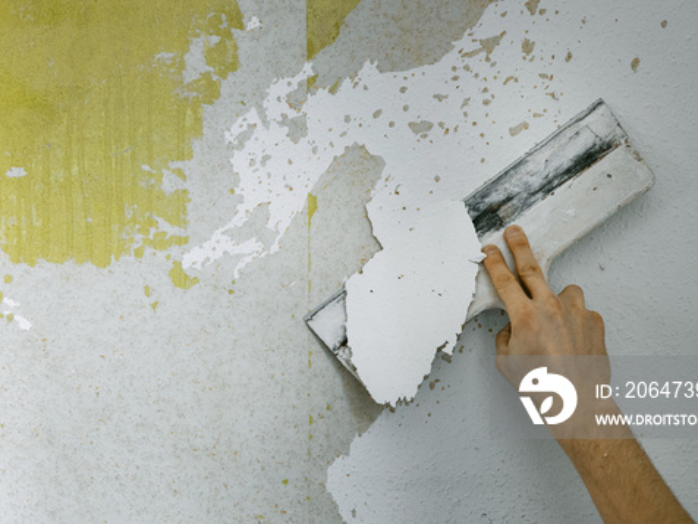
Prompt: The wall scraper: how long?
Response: It's about 34.0 cm long.

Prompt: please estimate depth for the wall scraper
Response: Estimated at 60.7 cm.

